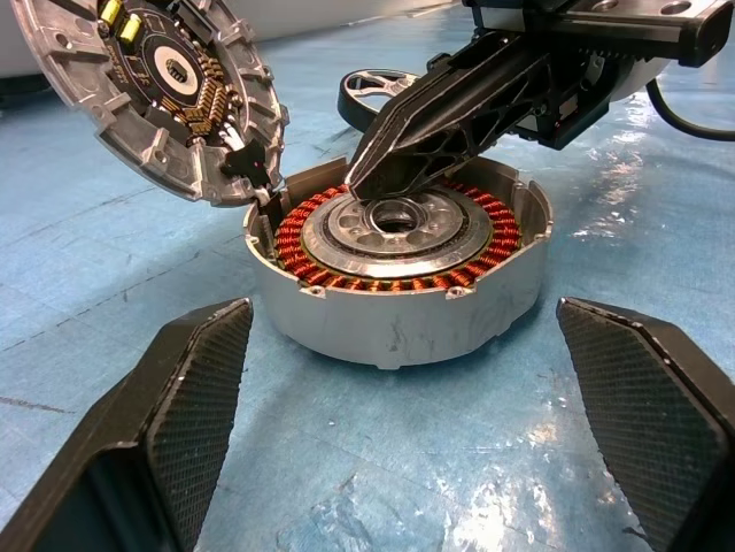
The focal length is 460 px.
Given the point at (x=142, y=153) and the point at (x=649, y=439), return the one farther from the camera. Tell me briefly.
That's the point at (x=142, y=153).
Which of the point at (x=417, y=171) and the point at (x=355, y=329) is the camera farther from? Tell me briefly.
Looks like the point at (x=417, y=171).
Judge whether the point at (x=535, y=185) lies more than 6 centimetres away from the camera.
yep
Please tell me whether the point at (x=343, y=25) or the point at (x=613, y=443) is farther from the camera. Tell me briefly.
The point at (x=343, y=25), by depth.
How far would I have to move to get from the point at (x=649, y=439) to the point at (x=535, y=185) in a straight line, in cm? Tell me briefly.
Approximately 9.2 centimetres.
